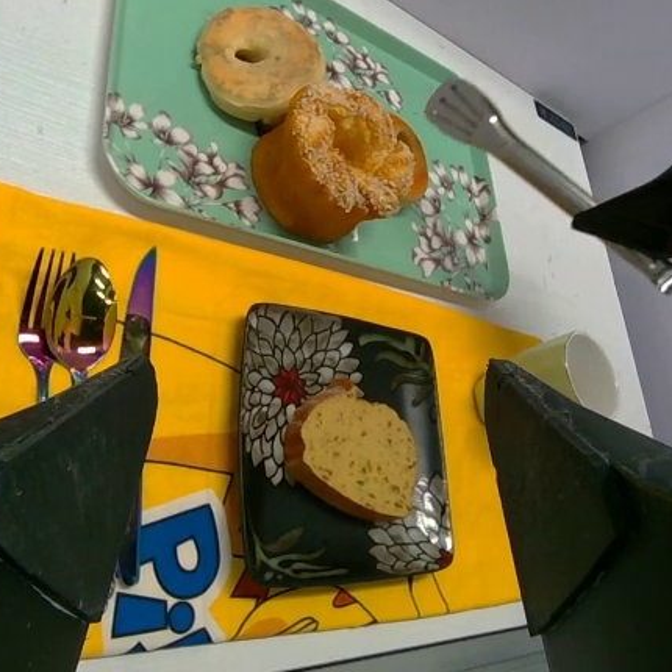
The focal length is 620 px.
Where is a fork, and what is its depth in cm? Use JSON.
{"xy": [33, 344], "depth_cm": 35.7}
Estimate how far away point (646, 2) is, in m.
0.78
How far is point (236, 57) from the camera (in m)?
0.52
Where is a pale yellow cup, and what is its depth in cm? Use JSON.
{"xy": [568, 363], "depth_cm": 53.8}
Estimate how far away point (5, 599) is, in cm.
8.4
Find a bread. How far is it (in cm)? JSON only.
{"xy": [349, 449], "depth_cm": 44.4}
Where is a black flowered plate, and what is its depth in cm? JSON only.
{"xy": [300, 543], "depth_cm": 41.5}
